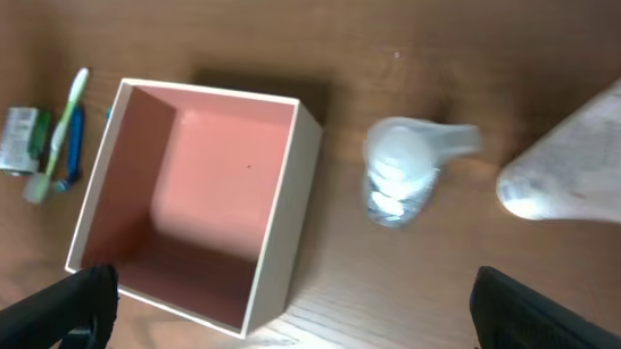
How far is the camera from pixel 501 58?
349 millimetres

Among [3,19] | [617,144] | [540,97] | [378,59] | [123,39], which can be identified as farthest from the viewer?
[3,19]

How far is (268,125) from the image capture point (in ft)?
1.31

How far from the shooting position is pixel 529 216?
12.09 inches

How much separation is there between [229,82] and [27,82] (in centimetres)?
34.0

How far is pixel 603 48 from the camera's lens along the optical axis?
1.079 feet

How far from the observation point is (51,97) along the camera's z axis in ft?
1.64

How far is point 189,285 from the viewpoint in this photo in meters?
0.39

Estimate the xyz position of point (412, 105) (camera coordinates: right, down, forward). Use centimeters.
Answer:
(9.9, -6.8, 36.5)

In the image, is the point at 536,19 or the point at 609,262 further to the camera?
the point at 536,19

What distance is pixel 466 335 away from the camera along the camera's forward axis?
1.055ft

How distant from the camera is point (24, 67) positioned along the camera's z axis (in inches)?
20.68

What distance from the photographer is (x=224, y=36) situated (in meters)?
0.44

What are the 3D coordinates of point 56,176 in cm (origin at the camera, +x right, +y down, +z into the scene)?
(-33.9, 0.3, 47.2)

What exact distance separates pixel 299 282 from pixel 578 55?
1.075 ft

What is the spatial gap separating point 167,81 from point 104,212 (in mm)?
181

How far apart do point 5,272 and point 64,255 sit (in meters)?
0.10

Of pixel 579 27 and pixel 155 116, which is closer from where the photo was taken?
pixel 579 27

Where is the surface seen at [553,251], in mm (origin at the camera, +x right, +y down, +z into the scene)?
(199, 63, 315)

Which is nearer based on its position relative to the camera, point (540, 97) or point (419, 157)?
point (419, 157)

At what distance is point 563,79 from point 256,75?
299 mm

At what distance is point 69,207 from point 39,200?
0.161ft

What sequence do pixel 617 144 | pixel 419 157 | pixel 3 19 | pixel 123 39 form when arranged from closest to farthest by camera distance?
pixel 617 144 → pixel 419 157 → pixel 123 39 → pixel 3 19
